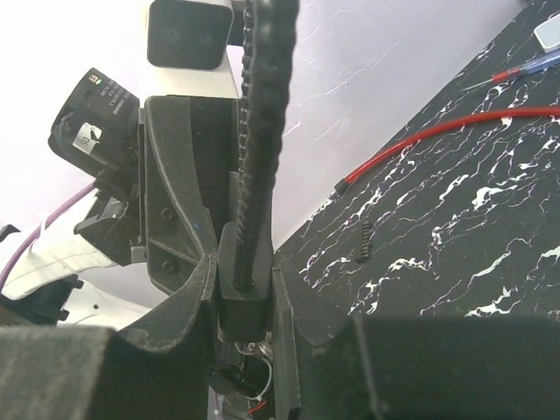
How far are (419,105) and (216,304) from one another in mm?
743

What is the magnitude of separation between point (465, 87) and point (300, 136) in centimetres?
30.6

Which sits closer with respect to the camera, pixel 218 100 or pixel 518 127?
pixel 218 100

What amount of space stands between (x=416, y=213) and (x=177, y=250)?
1.622 ft

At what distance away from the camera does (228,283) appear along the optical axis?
0.125 metres

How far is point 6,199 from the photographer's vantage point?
26.79 inches

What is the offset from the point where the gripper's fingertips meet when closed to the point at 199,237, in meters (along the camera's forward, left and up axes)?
(0.019, 0.024, 0.008)

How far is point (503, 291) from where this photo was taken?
1.473 feet

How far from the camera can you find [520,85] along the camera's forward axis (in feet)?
2.007

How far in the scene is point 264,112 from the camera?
74 millimetres

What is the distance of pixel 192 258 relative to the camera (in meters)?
0.182

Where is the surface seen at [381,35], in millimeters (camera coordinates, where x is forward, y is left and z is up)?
(722, -187, 326)

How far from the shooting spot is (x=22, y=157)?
2.149 feet

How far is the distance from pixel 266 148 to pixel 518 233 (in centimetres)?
49.4

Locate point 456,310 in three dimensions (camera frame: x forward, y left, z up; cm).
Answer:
(47.3, -21.3, -12.2)

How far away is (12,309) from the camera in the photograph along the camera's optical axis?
41.5 cm

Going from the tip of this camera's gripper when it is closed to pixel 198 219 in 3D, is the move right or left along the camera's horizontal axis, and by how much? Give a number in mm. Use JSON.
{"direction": "left", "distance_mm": 25}

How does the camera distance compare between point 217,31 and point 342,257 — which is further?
point 342,257

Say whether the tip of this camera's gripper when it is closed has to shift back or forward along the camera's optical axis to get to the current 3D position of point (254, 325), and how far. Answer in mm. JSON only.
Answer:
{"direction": "back", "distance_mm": 21}

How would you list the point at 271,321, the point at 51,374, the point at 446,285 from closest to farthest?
the point at 51,374, the point at 271,321, the point at 446,285

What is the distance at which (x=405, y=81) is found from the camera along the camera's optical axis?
0.779 m

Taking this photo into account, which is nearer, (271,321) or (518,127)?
(271,321)

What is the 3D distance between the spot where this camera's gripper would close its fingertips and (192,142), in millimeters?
86

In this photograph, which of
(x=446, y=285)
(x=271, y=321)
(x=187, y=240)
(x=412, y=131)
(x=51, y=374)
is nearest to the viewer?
(x=51, y=374)

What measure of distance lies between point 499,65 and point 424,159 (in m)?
0.205

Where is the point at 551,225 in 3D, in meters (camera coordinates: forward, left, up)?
(0.456, -0.312, -0.018)
